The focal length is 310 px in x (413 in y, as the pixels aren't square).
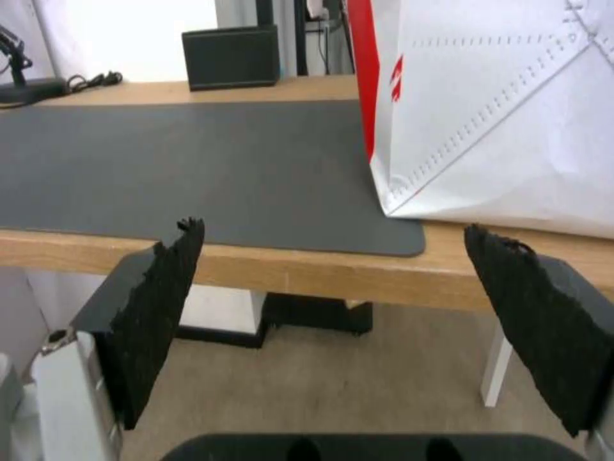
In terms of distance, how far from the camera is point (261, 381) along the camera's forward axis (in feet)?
3.991

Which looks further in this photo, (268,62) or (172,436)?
(172,436)

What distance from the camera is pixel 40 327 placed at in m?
1.351

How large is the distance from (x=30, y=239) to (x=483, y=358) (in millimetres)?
1431

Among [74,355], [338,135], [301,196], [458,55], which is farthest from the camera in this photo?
[338,135]

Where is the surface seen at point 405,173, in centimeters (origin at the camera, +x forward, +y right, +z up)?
(22.8, 7.1, 3.2)

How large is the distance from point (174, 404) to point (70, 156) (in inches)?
37.52

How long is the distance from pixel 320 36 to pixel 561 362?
6.712 ft

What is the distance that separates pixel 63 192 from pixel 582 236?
455 millimetres

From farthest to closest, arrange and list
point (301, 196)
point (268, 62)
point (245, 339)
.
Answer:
point (245, 339)
point (268, 62)
point (301, 196)

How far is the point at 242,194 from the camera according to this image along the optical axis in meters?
0.296

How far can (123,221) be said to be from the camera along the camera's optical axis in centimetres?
27.1

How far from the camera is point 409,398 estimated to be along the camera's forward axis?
45.21 inches

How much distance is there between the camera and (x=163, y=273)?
9.4 centimetres

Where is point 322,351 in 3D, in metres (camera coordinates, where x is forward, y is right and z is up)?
(1.309, 0.059, -0.376)

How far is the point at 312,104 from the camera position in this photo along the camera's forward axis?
0.555 metres

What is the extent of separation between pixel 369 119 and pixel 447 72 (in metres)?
0.067

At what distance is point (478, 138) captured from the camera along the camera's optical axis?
0.201 m

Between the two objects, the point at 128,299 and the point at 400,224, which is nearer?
the point at 128,299

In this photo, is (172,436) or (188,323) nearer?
(172,436)

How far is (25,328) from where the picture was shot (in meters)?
1.290

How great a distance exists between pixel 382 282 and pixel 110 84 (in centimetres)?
98.2

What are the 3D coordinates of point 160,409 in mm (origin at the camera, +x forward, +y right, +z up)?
(1135, -544, -487)
